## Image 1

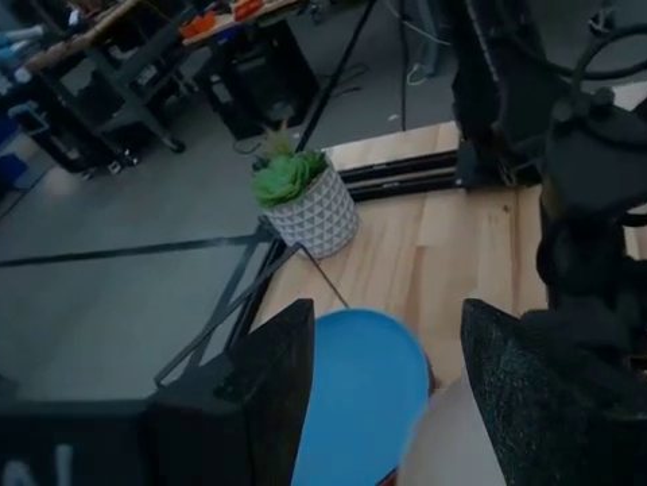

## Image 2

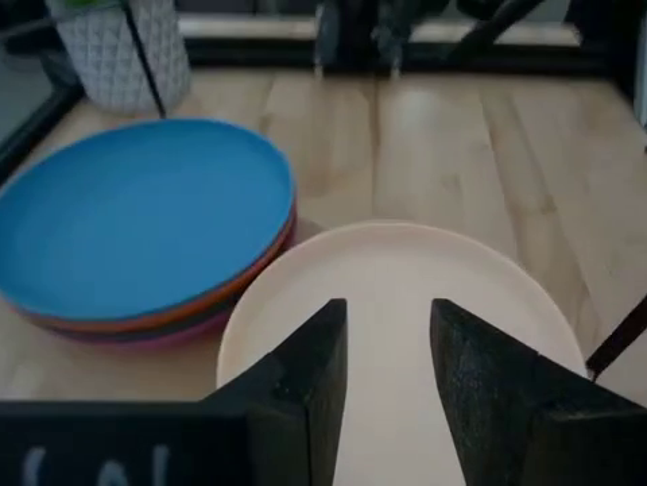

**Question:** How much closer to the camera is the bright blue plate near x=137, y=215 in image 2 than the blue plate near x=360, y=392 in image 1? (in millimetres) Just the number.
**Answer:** 129

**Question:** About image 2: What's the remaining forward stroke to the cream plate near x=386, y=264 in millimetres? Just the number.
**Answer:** 190

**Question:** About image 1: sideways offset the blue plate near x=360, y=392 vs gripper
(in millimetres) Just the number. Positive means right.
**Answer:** -7

